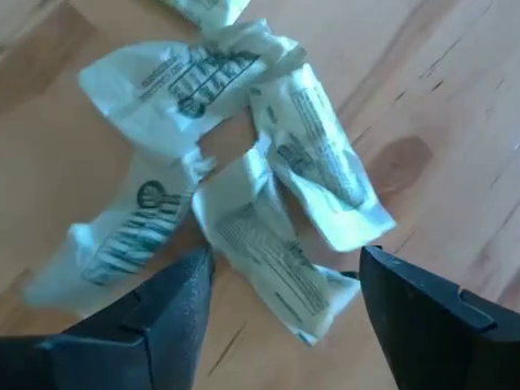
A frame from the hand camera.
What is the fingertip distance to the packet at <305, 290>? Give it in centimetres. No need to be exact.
Roughly 1cm.

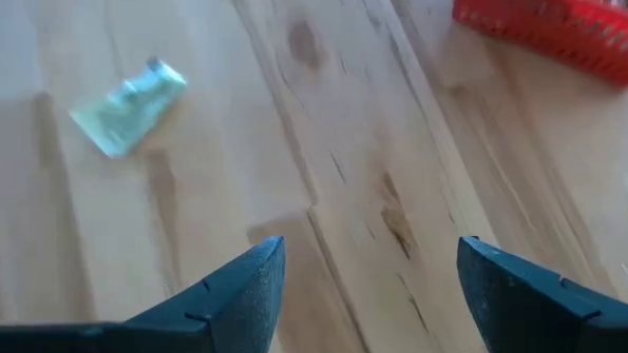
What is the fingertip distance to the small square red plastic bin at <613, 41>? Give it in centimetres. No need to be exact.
Roughly 18cm.

